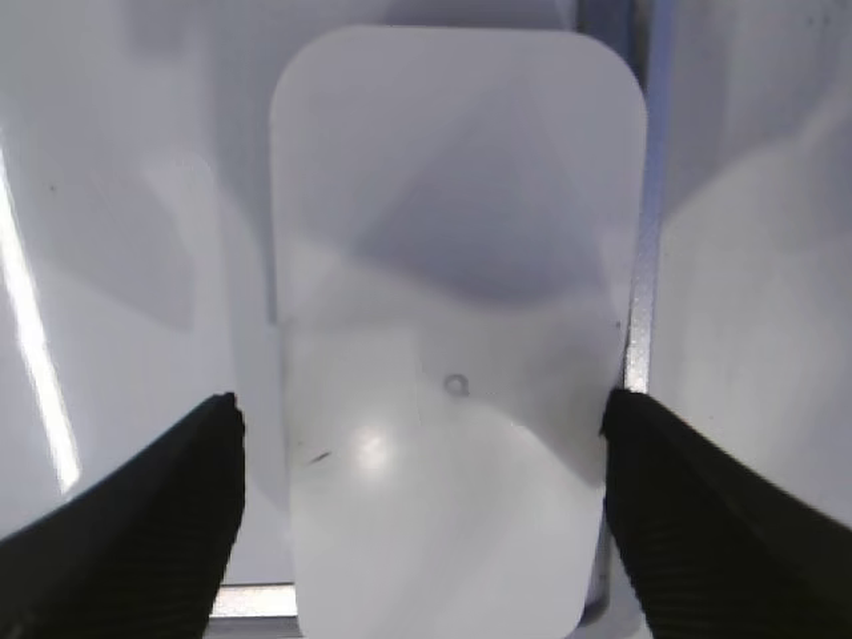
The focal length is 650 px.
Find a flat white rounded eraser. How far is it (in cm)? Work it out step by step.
Position in the image: (454, 334)
Edges: (282, 332), (625, 332)
Apparent size = 625 − 282 = 343 px
Real size ≈ 6.2 cm
Depth = focal length × real size ÷ apparent size = 650 × 6.2 ÷ 343 = 11.7 cm
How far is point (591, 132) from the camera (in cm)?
10.9
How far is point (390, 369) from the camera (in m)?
0.12
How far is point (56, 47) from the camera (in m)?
0.13
